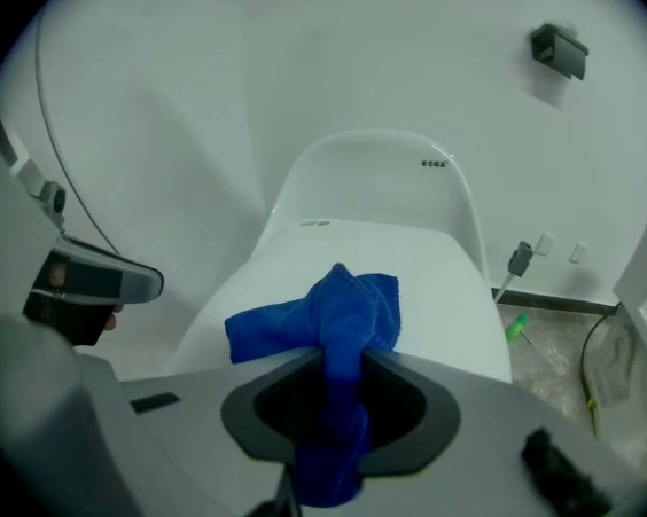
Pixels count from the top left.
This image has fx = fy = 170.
**Please report the distance between the lens and the spot at (419, 161). In inches, please. Just the number.**
10.9

**What's the camera's distance to the spot at (246, 200), in inches? Just the number.**
28.6

**What's the camera depth reading for the spot at (388, 117), in inches? Just the number.**
17.1

**The spot at (281, 368) vs the spot at (501, 269), which is nearer the lens?**
spot at (281, 368)

**Estimate depth: the spot at (400, 167). In inches, please. Just the number.**
11.6

